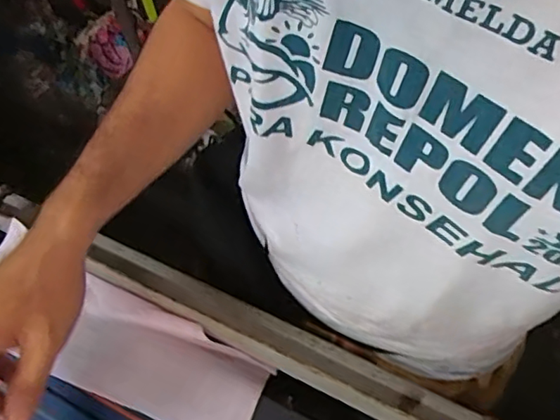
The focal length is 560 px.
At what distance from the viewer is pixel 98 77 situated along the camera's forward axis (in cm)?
178.0

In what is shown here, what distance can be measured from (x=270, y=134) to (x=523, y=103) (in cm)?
17.3

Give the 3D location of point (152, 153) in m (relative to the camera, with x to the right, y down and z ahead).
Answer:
(-0.104, -0.048, 0.456)

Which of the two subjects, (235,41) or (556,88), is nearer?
(556,88)

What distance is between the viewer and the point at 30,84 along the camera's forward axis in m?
1.845

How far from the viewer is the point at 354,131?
0.322m

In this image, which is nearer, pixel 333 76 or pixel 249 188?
pixel 333 76

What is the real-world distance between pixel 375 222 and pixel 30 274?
23.7 cm

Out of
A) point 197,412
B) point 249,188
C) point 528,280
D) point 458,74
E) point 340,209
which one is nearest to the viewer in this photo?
point 458,74

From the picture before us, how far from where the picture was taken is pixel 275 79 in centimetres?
31.8

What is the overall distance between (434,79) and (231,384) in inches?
14.50

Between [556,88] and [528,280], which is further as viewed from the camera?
[528,280]

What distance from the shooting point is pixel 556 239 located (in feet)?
0.882

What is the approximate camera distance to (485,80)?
0.759 ft

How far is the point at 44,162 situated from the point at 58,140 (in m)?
0.105

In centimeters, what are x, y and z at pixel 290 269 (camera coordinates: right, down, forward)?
(0.9, 4.9, 51.0)

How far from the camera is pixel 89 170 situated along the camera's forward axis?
0.429 meters

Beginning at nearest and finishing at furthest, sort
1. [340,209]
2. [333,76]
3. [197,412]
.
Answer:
[333,76] < [340,209] < [197,412]

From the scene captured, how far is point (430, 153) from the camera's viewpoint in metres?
0.286

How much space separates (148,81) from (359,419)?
0.349 metres

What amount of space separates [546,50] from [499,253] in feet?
0.439

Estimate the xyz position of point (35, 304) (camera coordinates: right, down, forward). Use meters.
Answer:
(-0.164, 0.060, 0.391)

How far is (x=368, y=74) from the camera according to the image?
0.913 feet
